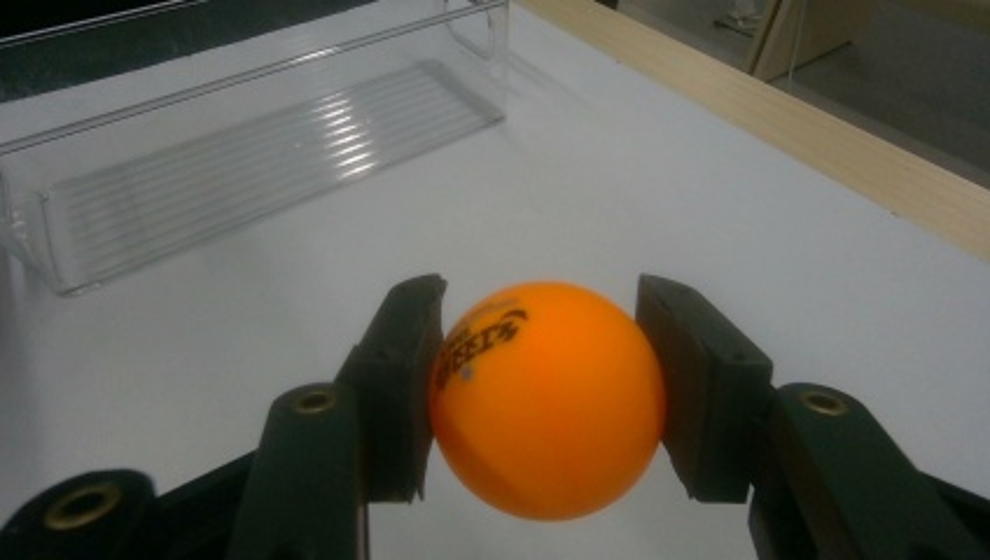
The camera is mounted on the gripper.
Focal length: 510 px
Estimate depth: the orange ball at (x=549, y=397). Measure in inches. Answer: Around 2.7 in.
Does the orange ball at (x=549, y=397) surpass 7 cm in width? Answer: No
